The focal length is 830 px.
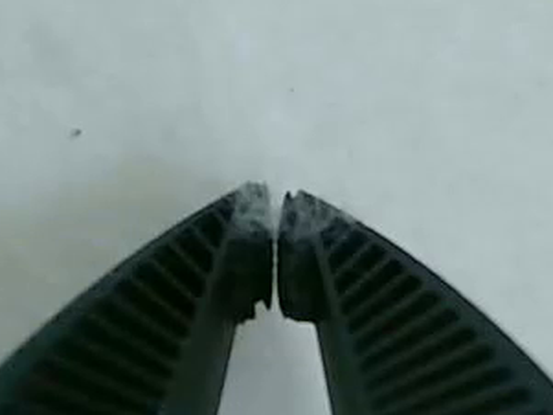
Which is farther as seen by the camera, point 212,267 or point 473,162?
point 473,162

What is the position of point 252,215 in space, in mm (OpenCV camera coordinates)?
(-4, 1, 132)

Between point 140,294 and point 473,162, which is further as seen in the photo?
point 473,162

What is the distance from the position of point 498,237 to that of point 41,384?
10.0cm

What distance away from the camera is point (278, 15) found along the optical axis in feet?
0.53

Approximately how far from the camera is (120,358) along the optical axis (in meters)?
0.10

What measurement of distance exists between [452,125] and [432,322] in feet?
0.23

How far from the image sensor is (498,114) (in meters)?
0.17

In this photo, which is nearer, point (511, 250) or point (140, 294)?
point (140, 294)

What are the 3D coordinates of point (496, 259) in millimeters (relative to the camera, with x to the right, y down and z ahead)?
(44, 10, 167)

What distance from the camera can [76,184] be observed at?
0.16m

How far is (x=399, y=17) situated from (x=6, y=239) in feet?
0.28

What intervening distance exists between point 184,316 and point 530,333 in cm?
8.6

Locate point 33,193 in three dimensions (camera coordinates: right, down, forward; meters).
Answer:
(-0.045, -0.003, 0.159)

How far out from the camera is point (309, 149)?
0.534 ft

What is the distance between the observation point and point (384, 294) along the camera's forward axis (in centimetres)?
11.1

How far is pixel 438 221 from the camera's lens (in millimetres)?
166

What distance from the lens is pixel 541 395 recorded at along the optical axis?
9.2cm

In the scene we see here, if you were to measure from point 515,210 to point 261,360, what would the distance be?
0.191ft

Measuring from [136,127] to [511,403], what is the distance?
9.2 cm

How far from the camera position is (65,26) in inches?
6.18
